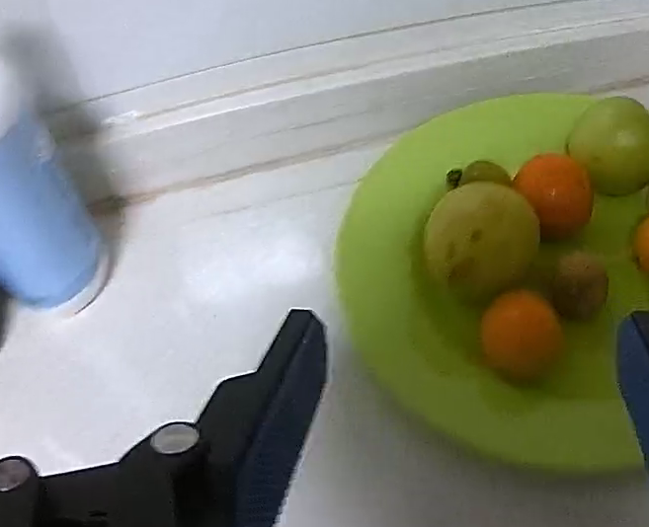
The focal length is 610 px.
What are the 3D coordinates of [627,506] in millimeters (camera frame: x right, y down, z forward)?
(109, 99, 200)

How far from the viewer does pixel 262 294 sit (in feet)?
0.973

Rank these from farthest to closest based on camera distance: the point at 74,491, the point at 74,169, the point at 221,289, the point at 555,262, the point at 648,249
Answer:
the point at 74,169
the point at 221,289
the point at 555,262
the point at 648,249
the point at 74,491

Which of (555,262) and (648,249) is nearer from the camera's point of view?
(648,249)

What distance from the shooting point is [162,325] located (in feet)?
0.965

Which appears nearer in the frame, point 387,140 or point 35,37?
point 35,37

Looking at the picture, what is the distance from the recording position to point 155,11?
0.284 metres

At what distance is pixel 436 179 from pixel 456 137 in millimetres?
32

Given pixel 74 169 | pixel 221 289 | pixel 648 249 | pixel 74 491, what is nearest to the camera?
pixel 74 491

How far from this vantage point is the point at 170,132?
325 millimetres

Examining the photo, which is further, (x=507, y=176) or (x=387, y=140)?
(x=387, y=140)

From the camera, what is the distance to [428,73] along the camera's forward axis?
1.057 ft

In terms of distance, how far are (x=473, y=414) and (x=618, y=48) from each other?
0.252 metres

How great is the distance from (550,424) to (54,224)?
23.1 cm

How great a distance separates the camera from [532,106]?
32.1 cm

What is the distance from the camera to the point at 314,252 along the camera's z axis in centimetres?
30.8

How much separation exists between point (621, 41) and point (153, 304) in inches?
12.33

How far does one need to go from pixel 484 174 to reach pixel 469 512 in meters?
0.155

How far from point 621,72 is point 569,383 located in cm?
22.5

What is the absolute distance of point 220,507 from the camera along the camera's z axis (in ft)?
0.262

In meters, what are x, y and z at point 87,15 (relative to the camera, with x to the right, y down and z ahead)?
(-0.128, -0.119, 0.278)

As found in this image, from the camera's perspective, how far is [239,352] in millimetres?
278

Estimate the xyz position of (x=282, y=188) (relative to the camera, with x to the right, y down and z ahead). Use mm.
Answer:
(-24, -42, 341)
